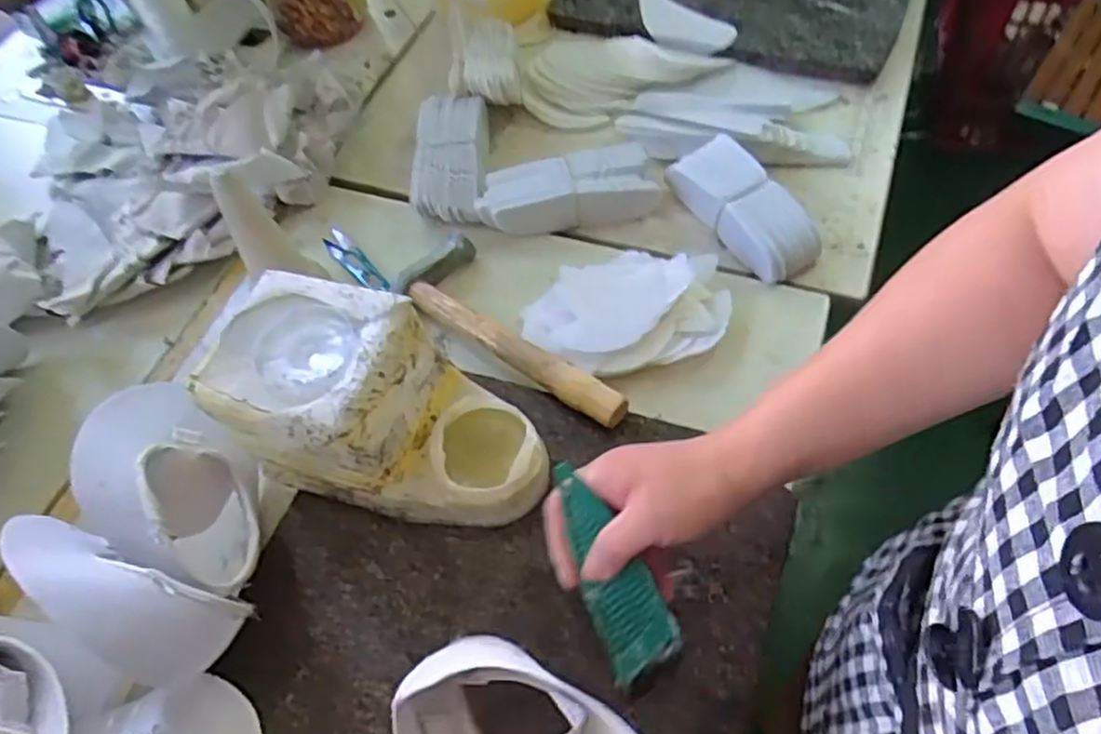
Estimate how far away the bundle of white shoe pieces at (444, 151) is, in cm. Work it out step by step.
Endpoints: (458, 96), (443, 222)
Physical span: about 12.3 cm
Span in the image = sqrt((458 - 443)^2 + (222 - 96)^2) = 127 px
Focal length: about 720 px
Depth = focal length * physical span / span in the image = 720 * 12.3 / 127 = 69.7 cm
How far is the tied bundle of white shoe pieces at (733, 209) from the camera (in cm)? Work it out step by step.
Endpoints: (688, 153), (805, 270)
Physical span: about 14.9 cm
Span in the image = sqrt((805 - 688)^2 + (270 - 153)^2) = 165 px
Depth = focal length * physical span / span in the image = 720 * 14.9 / 165 = 65.0 cm
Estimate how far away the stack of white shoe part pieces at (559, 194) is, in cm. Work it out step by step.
Endpoints: (477, 213), (655, 177)
Physical span: about 16.8 cm
Span in the image = sqrt((655 - 477)^2 + (213 - 177)^2) = 182 px
Depth = focal length * physical span / span in the image = 720 * 16.8 / 182 = 66.5 cm
